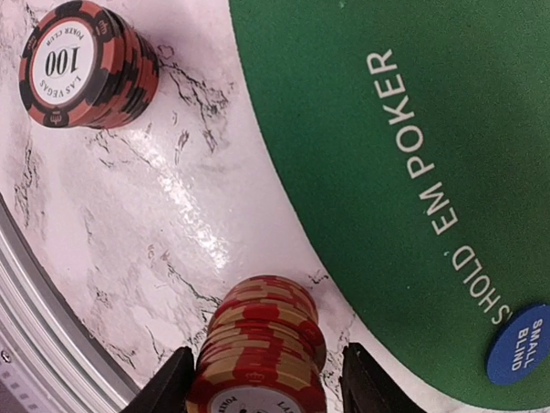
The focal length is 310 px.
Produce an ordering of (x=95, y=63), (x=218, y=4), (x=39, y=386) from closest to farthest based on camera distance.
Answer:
(x=95, y=63)
(x=218, y=4)
(x=39, y=386)

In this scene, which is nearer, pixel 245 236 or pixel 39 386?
pixel 245 236

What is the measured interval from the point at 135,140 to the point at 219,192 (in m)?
0.039

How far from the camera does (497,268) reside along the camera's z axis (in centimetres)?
11.1

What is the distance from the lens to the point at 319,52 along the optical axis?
9.9cm

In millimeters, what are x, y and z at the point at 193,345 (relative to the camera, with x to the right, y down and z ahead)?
(-36, 62, 128)

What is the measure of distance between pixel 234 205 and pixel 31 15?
5.53 inches

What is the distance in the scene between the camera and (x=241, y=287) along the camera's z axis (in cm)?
11.1

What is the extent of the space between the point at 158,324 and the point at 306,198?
8.5 centimetres

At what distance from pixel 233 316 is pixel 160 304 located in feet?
0.157

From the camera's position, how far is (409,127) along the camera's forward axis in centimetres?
10.2

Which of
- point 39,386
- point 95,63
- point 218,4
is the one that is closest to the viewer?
point 95,63

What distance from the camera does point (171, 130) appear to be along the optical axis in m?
0.109

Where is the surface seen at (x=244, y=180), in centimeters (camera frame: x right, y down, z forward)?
(-1.1, -0.9, 11.1)

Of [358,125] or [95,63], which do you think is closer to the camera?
[95,63]

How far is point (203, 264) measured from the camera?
119 millimetres

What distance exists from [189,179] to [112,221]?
3.9cm

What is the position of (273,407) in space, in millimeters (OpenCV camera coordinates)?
(0, 53, 72)

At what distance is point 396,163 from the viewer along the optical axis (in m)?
0.105

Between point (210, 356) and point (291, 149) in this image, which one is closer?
point (210, 356)

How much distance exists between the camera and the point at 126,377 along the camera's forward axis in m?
0.138

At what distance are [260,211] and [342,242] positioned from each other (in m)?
0.032

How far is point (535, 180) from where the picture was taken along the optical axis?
10.2 centimetres
